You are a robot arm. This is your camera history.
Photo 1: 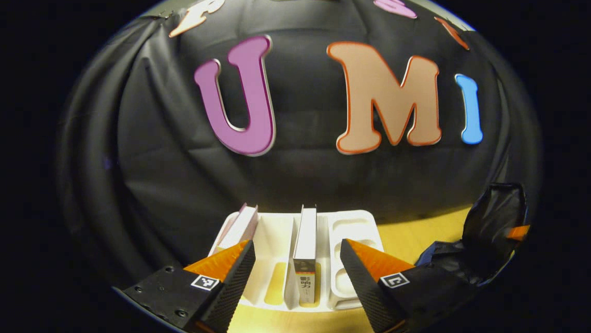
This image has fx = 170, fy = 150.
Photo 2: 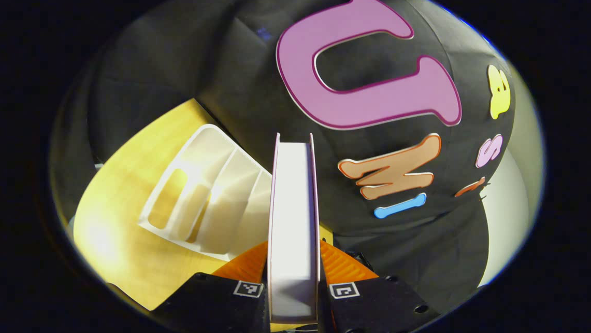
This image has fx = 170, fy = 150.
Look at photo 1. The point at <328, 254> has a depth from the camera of 13.5 inches.
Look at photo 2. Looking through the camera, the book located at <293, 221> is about 4.5 inches away.
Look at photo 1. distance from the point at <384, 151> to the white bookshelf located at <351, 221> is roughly 9.0 inches
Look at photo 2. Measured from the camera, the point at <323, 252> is 4.3 inches away.
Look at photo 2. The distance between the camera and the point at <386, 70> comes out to 9.0 inches.
